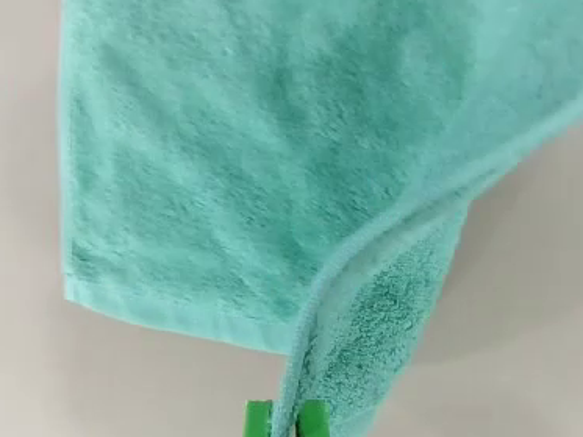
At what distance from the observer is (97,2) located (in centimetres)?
26.5

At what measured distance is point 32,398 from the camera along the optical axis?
342mm

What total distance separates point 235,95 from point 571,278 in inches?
7.24

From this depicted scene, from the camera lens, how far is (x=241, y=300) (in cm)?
28.9

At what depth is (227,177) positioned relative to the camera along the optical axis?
0.889 ft

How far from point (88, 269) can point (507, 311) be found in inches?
8.86

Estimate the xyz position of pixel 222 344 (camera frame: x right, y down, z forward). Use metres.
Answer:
(-0.037, 0.068, 0.300)

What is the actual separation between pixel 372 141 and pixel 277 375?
136 mm

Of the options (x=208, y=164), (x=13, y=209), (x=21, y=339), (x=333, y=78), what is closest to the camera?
(x=333, y=78)

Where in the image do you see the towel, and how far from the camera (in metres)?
(308, 105), 0.253 metres

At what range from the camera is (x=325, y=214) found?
0.873 feet

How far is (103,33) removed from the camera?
0.27 meters

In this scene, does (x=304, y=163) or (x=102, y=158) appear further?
(x=102, y=158)

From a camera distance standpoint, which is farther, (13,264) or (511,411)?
(13,264)

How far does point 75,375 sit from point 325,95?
0.746 ft

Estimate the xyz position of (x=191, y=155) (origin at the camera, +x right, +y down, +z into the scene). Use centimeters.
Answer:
(-4.9, -3.1, 27.3)

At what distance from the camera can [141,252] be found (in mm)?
293

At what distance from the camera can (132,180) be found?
283 mm
